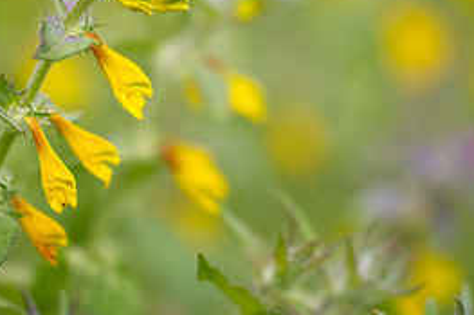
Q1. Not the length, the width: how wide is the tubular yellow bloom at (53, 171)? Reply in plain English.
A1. Something like 0.5 centimeters.

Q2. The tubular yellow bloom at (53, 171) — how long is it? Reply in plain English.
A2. I'd say 1.7 centimeters.

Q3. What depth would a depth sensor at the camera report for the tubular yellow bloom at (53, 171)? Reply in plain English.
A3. Somewhere near 24.9 centimeters.

